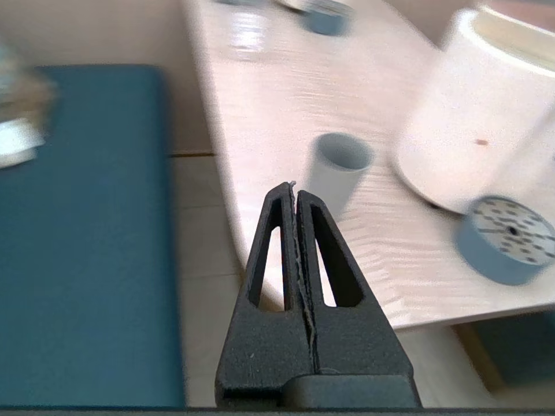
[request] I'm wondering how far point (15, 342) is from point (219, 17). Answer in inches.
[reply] 36.6
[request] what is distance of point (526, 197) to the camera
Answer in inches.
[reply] 27.0
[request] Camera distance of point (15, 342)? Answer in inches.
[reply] 25.0
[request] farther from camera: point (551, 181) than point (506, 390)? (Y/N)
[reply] N
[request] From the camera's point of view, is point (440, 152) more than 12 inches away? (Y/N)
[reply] Y
